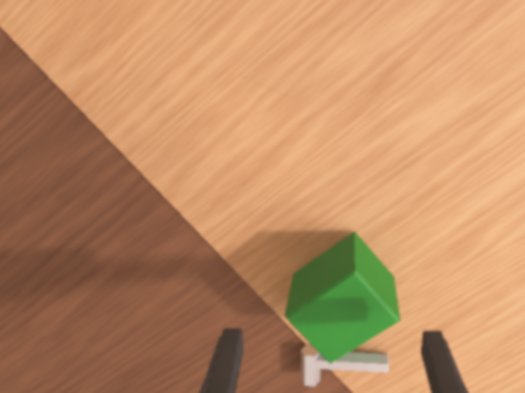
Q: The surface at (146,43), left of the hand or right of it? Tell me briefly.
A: Should be left.
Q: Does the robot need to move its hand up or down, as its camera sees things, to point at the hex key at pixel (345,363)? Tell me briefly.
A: Down.
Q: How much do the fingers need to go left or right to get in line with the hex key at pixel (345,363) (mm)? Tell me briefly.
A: Maybe 7 mm to the right.
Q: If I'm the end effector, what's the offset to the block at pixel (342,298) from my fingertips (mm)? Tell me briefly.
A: 4 mm to the right, 2 mm up and 18 mm forward.
